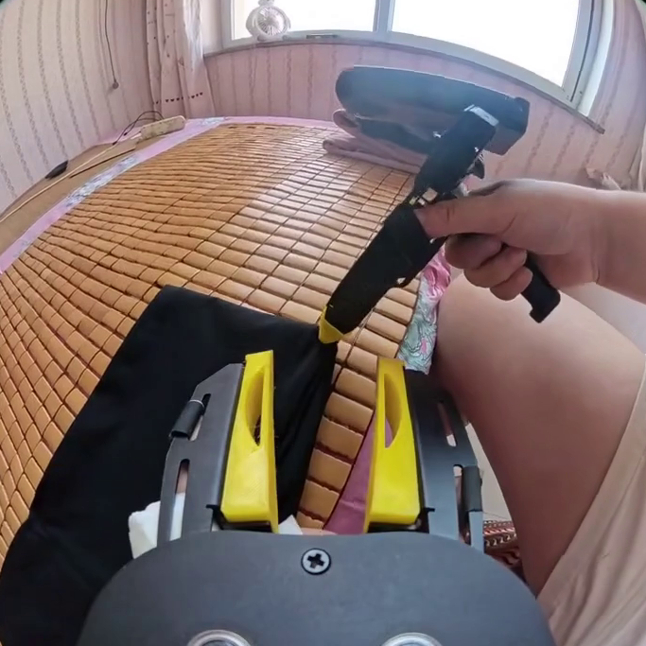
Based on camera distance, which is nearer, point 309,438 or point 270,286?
point 309,438

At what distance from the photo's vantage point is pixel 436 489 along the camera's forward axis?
0.197ft

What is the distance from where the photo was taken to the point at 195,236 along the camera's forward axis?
0.339m

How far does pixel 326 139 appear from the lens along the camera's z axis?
55.4cm

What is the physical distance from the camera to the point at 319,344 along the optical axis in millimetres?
225

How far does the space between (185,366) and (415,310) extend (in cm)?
23.1

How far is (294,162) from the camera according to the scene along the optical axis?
51.9cm

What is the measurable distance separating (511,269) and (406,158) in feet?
1.623

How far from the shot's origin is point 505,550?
19.1 cm

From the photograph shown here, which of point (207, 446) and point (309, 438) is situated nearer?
point (207, 446)

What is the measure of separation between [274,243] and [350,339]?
16.5 centimetres

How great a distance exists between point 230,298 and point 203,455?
0.703 feet

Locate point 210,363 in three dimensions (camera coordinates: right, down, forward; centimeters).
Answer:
(-9.6, 3.3, 21.3)

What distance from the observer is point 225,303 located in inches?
10.03

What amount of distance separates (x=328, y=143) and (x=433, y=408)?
656mm

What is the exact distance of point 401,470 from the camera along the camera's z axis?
0.066 m

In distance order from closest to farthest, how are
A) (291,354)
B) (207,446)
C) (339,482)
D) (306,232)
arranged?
(207,446) → (339,482) → (291,354) → (306,232)

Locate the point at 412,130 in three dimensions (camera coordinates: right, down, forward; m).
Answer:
(0.175, -0.388, 0.440)

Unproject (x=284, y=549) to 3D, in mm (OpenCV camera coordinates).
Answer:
(-8, 47, 42)

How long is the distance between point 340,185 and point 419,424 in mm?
454

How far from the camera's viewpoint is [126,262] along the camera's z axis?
31.3 cm

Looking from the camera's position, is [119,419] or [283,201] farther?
[283,201]

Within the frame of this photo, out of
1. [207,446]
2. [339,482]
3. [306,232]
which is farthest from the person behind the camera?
[306,232]
